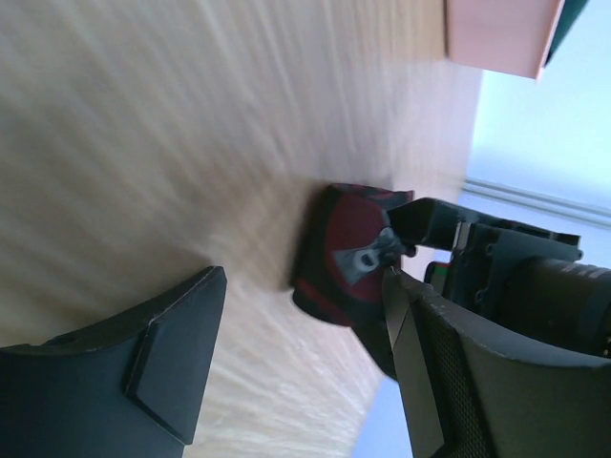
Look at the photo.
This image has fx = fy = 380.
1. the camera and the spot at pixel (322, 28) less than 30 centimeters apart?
Yes
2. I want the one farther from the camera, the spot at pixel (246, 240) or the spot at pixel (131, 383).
The spot at pixel (246, 240)
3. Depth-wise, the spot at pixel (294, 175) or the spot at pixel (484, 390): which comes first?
The spot at pixel (484, 390)
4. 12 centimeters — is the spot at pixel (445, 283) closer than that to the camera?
No
